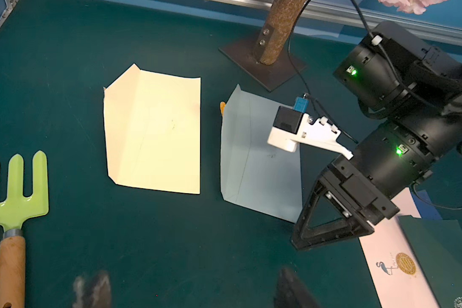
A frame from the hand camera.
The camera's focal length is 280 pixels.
### With 12 o'clock as straight ahead, which is closer to the direction of the cream envelope near [153, 135] for a viewer at the camera looking where it looks: 3 o'clock or 9 o'clock? Format: JSON
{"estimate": "9 o'clock"}

### Would a small pan to the left move the cream envelope near [153, 135] closer to the edge of the picture? Format: JSON
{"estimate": "no"}

